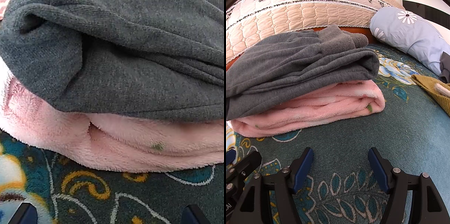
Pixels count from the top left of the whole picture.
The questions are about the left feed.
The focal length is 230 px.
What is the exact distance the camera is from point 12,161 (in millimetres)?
132

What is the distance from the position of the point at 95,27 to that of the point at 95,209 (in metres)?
0.10

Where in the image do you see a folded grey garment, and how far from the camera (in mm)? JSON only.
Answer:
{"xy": [146, 33], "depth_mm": 108}

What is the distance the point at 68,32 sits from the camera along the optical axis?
0.10m

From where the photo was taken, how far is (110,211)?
0.408 feet

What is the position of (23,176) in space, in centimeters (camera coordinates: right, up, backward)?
(-5.4, -3.8, -12.7)

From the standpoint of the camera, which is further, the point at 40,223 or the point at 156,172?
the point at 156,172

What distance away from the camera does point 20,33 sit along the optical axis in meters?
0.09

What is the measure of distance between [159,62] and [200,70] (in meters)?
0.03

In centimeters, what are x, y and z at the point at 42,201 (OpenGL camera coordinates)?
(-4.0, -5.0, -12.0)

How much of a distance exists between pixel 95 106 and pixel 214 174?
0.11 meters

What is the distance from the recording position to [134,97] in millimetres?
117

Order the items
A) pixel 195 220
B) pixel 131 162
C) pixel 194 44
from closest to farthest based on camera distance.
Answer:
pixel 195 220, pixel 194 44, pixel 131 162

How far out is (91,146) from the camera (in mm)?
134

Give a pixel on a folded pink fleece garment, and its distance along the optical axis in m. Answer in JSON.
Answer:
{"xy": [146, 144], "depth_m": 0.134}

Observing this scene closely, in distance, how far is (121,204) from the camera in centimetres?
12.9

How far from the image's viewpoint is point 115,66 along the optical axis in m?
0.11

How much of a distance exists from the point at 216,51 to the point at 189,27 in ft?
0.07

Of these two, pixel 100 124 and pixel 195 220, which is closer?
pixel 195 220
